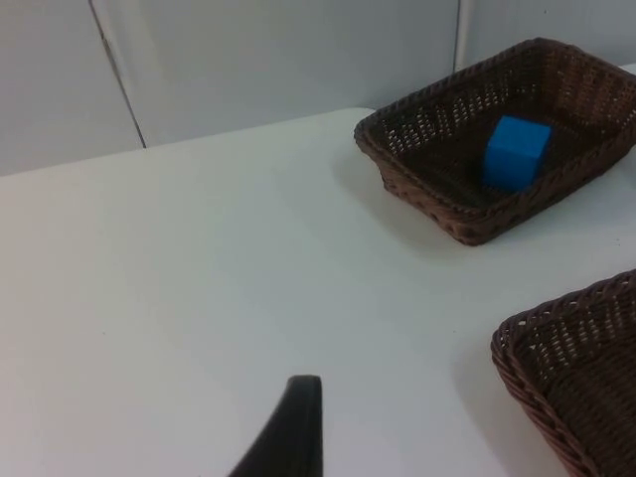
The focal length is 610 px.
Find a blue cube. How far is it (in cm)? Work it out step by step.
Position in the image: (516, 152)
Edges: (502, 190), (525, 119)
Size in the image = √((525 − 502)² + (190 − 119)²) = 75 px
True size ≈ 7.2 cm
Depth = focal length × true size ÷ size in the image = 610 × 7.2 ÷ 75 = 58.6 cm
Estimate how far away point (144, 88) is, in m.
0.694
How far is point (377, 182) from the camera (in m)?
0.675
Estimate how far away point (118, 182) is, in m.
0.713
